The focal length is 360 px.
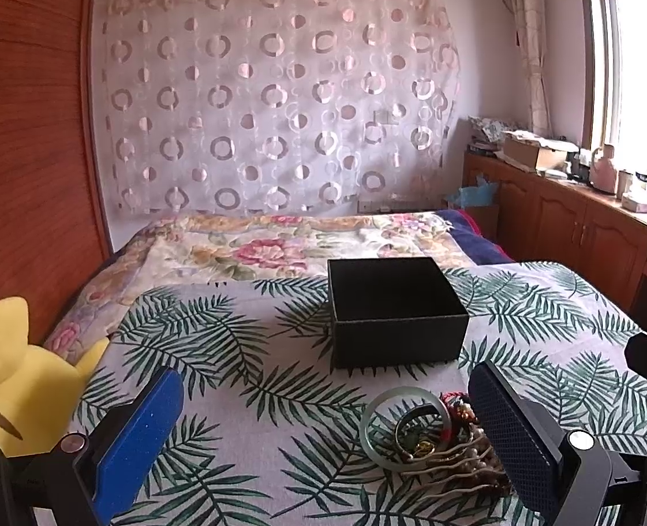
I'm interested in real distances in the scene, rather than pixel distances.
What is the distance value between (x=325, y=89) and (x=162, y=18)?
1136 millimetres

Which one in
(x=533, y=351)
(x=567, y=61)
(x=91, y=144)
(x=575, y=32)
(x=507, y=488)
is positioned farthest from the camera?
(x=567, y=61)

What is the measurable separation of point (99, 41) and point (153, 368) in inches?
90.84

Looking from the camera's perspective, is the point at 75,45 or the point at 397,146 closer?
the point at 75,45

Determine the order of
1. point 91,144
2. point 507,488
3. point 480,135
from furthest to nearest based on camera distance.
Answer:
1. point 480,135
2. point 91,144
3. point 507,488

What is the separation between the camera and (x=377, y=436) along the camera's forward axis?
10.11 inches

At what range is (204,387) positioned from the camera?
0.305m

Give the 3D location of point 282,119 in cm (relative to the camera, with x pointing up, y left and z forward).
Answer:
(86.5, 24.7, 200.7)

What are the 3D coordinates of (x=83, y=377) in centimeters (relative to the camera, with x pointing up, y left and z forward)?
(-20.4, 43.2, 50.9)

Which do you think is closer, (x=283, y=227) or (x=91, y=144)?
(x=91, y=144)

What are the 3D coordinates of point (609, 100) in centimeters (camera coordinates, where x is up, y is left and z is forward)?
(94.6, -165.0, 138.6)

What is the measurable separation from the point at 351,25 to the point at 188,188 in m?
1.435

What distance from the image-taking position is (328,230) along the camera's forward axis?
146.7 cm

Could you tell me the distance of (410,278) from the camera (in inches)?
16.59

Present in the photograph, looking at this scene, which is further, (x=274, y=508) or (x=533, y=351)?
(x=533, y=351)

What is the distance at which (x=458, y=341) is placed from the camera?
31.9 centimetres

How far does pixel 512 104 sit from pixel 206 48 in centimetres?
202.6

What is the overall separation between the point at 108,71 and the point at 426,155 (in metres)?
2.126

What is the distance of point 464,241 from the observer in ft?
4.398

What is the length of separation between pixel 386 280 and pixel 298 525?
29.3 centimetres

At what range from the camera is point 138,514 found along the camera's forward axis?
0.180 meters

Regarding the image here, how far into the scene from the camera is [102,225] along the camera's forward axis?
119.7cm

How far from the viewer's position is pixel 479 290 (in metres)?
0.454
